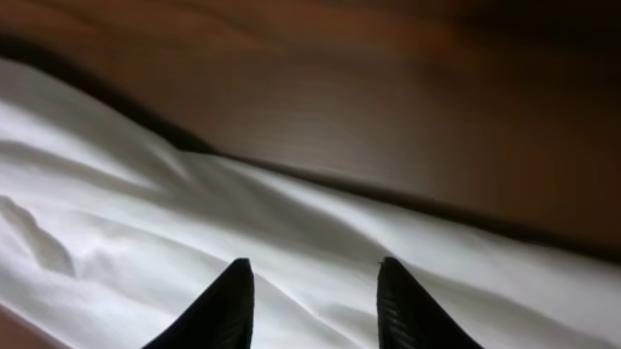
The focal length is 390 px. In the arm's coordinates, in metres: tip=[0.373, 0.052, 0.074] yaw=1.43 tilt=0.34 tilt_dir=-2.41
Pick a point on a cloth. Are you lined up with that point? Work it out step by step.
Cloth: pixel (94, 221)
Going straight down, the gripper lands at: (366, 185)
Gap right in the image ≈ -0.157 m
Gap up in the image ≈ -0.037 m
Image right, in the arm's axes = (cos(yaw), sin(yaw)) = (cos(1.43), sin(1.43)) = (0.140, 0.990)
Image up, in the arm's axes = (-sin(yaw), cos(yaw)) = (-0.990, 0.140)
Move = gap right × image right + gap up × image up = -0.157 × (0.140, 0.990) + (-0.037) × (-0.990, 0.140) = (0.015, -0.161) m
Goal = tip + move = (0.373, 0.052) + (0.015, -0.161) = (0.388, -0.109) m
Length of the move = √(0.015² + (-0.161)²) = 0.162 m
Lined up (within 0.02 m)? 0.162 ≥ 0.02, so no
